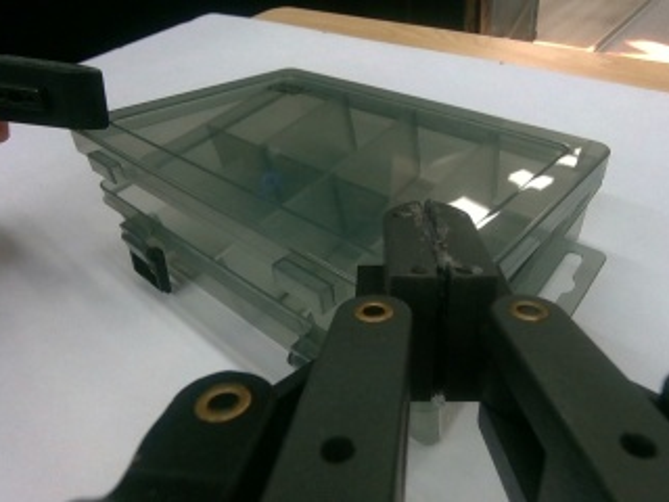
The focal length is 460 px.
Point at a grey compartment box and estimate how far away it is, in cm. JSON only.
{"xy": [256, 168], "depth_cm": 22.2}
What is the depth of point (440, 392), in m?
0.093
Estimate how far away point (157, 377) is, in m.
0.186
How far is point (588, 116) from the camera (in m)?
0.294
